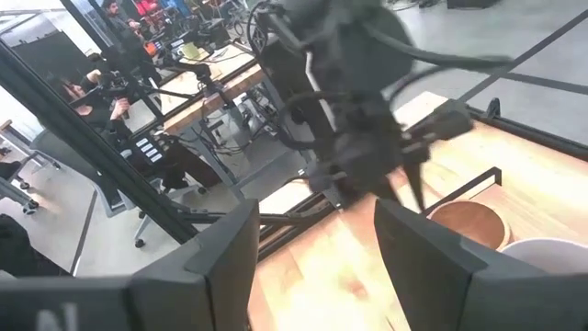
Question: Along the approach direction, how far is the white cup at <558, 256> past the fingertips? No need to be exact.
Answer: Approximately 6 inches.

Question: how much do we translate the arm in the plane normal to the approach direction to target the white cup at <558, 256>
No need to be exact.
Answer: Right by 10 inches / down by 5 inches.

